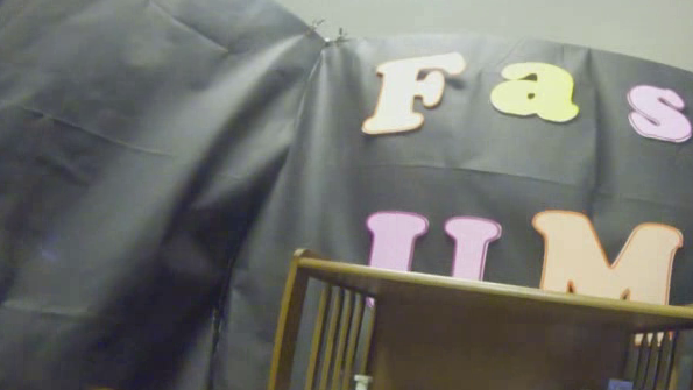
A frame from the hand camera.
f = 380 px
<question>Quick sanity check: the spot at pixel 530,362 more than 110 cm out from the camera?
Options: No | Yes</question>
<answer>No</answer>
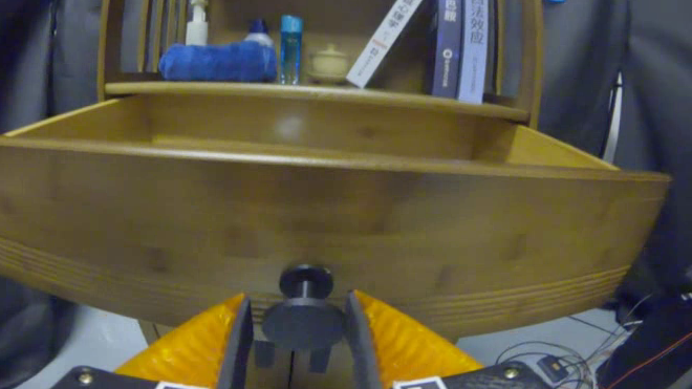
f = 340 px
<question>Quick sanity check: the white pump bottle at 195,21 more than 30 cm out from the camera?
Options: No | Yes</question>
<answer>Yes</answer>
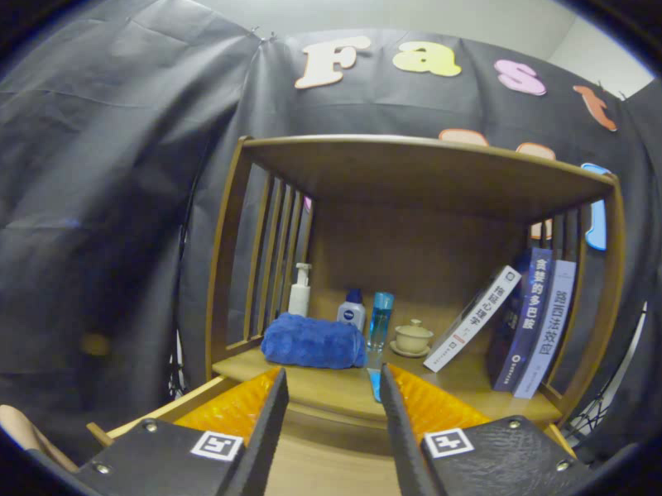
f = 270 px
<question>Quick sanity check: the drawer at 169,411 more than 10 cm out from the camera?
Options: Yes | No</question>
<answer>Yes</answer>
